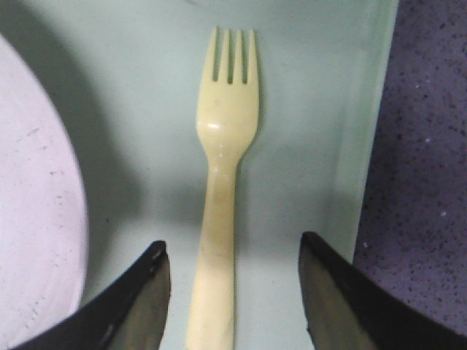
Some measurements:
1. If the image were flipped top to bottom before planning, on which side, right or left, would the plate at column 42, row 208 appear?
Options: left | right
left
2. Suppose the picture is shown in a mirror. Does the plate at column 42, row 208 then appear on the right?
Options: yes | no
yes
